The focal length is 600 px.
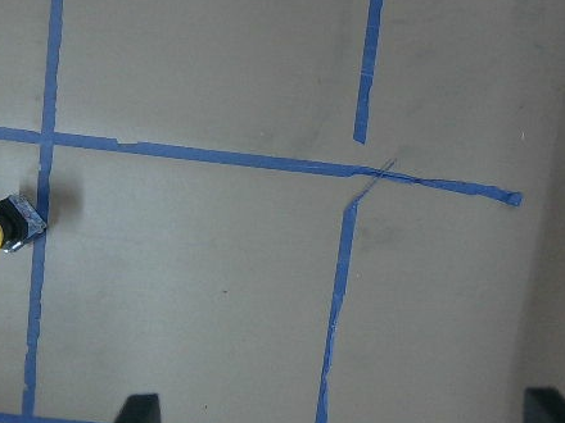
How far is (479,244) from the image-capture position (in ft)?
1.56

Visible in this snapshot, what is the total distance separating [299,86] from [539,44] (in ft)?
0.62

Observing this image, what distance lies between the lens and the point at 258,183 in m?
0.47

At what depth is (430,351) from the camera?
48.9 centimetres

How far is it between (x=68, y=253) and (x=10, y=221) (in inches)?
2.28

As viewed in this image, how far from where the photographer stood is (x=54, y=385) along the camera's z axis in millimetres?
494

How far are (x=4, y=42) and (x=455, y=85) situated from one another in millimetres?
347

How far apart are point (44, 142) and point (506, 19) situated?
0.37 metres

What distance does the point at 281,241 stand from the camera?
475mm

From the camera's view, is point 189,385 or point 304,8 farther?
point 189,385

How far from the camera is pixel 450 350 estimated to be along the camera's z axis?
488 millimetres

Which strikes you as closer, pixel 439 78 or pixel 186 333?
pixel 439 78

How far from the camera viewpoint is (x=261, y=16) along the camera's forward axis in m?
0.45

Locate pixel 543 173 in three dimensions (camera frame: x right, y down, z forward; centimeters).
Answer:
(20.6, -3.0, 46.6)

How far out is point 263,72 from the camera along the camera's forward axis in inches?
17.92

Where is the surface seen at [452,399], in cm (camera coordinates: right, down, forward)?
(14.0, 15.5, 49.5)

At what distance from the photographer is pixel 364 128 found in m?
0.46

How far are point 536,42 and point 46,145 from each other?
1.268 ft

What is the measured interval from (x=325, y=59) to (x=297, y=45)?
0.95 inches

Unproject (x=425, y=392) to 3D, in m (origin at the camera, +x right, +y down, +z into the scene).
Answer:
(0.118, 0.149, 0.494)
